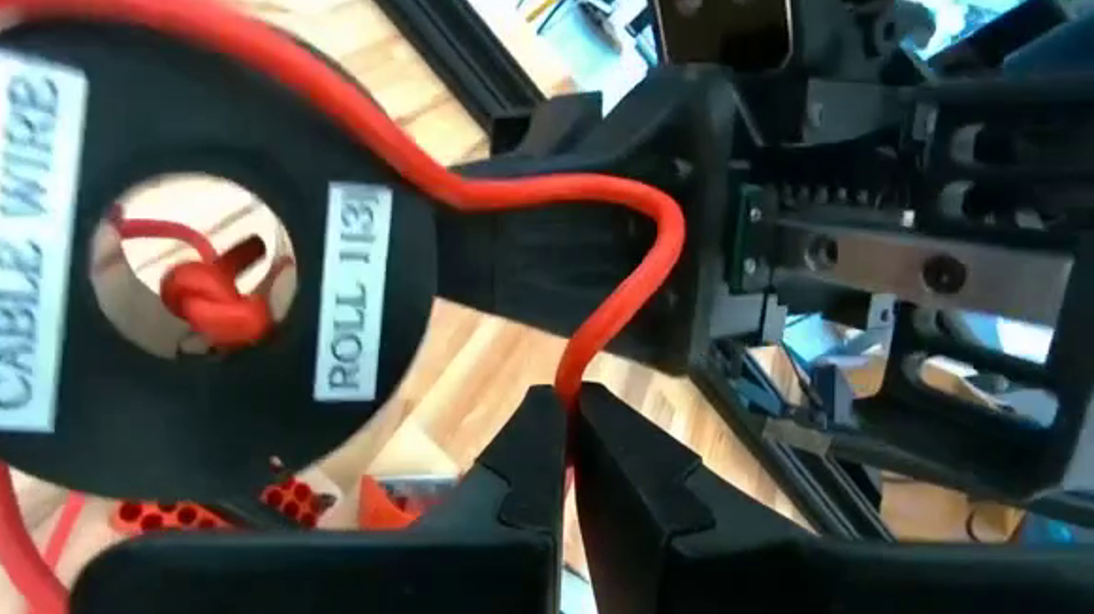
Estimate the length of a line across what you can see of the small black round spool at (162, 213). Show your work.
Real size ≈ 5.8 cm
Edge pixels: (162, 36), (162, 496)
Apparent size = 496 − 36 = 460 px
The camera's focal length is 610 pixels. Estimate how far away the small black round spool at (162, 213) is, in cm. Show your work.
Distance from the camera = focal length × real size / apparent size = 610 × 5.8 / 460 = 7.7 cm
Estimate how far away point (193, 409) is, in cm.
8.1
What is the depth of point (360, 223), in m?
0.09
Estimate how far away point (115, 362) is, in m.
0.08
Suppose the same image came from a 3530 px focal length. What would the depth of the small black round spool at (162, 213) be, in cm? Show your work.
Distance from the camera = focal length × real size / apparent size = 3530 × 5.8 / 460 = 44.5 cm
